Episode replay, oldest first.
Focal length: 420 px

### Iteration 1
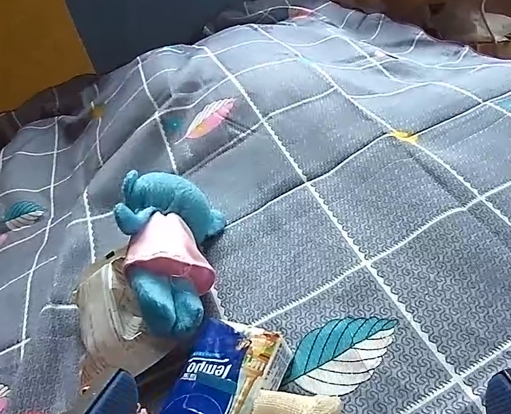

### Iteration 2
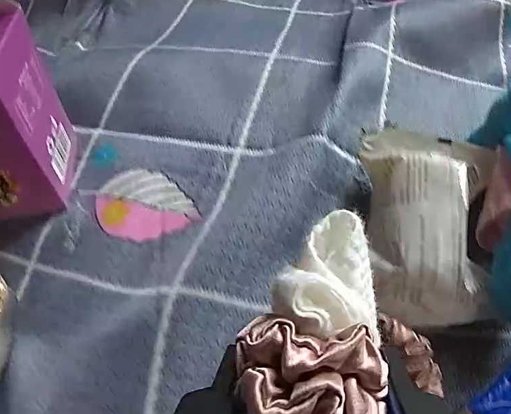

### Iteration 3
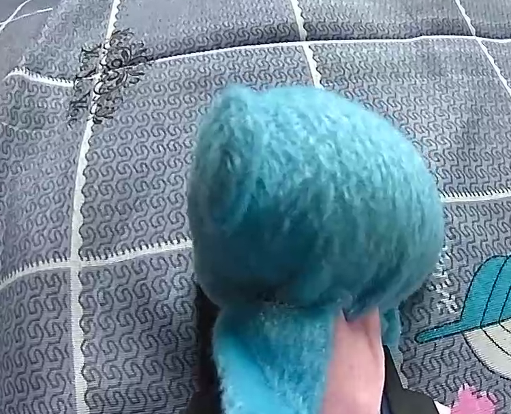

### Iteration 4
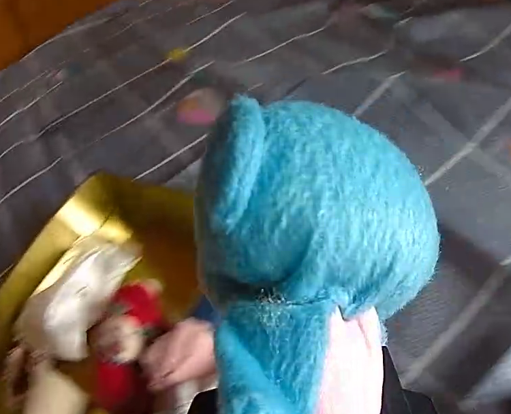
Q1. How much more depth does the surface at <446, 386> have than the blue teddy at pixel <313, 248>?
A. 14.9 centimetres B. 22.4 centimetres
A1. A

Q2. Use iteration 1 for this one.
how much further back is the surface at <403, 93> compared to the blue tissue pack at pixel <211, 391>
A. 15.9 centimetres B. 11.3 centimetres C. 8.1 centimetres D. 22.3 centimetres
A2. D

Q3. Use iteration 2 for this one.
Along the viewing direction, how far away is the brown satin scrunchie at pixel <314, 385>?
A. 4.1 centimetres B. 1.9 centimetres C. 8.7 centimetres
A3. C

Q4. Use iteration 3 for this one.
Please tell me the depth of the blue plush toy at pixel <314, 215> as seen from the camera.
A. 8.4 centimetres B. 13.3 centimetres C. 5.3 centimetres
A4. A

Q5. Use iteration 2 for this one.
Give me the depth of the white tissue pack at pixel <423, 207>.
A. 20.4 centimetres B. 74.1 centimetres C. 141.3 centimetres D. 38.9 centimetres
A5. A

